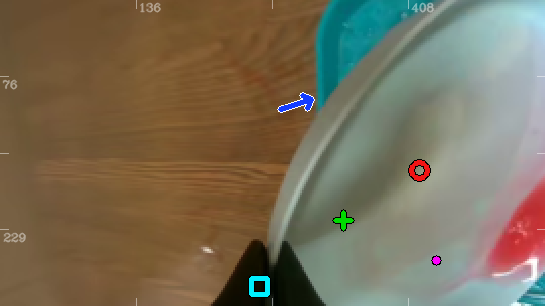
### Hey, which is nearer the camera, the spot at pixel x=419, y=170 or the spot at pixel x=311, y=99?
the spot at pixel x=419, y=170

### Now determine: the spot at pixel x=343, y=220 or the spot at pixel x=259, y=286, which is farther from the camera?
the spot at pixel x=343, y=220

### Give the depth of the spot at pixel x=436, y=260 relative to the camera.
around 127 millimetres

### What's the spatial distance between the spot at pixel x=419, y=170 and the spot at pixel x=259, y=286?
around 70 millimetres

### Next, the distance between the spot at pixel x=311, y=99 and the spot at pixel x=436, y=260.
around 157 millimetres

